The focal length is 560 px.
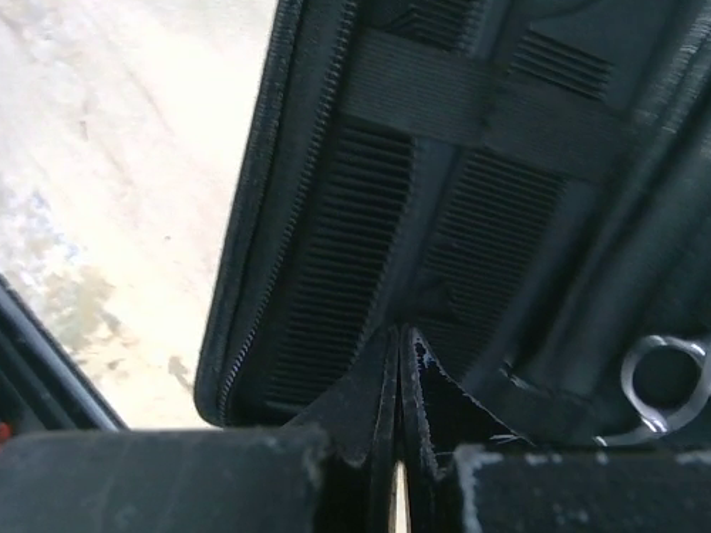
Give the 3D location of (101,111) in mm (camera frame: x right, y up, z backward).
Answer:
(-126, 77, -289)

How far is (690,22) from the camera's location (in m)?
0.125

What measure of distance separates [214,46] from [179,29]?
0.021 metres

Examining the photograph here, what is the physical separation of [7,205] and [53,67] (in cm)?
10.7

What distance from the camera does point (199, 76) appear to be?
0.804ft

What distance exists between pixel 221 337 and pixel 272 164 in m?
0.048

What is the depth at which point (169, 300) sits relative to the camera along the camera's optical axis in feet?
0.962

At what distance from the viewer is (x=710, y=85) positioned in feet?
0.427

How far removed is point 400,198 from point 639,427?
0.103 m

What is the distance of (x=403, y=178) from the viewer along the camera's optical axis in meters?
0.133

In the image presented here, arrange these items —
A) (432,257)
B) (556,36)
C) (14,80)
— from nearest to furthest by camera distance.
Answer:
(556,36) → (432,257) → (14,80)

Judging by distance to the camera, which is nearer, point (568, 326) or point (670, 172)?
point (670, 172)

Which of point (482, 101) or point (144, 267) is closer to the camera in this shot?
point (482, 101)

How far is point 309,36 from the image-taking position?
0.378 feet

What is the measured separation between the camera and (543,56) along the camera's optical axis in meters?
0.125

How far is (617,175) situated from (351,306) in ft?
0.257

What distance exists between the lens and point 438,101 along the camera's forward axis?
0.410ft

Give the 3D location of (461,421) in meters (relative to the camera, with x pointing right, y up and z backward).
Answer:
(0.016, -0.023, -0.083)

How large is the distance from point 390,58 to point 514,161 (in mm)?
40

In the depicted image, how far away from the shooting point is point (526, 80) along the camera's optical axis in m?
0.127

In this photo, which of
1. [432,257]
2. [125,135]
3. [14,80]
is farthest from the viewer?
[14,80]

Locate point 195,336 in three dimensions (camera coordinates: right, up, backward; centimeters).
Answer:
(-7.9, -3.5, -28.7)
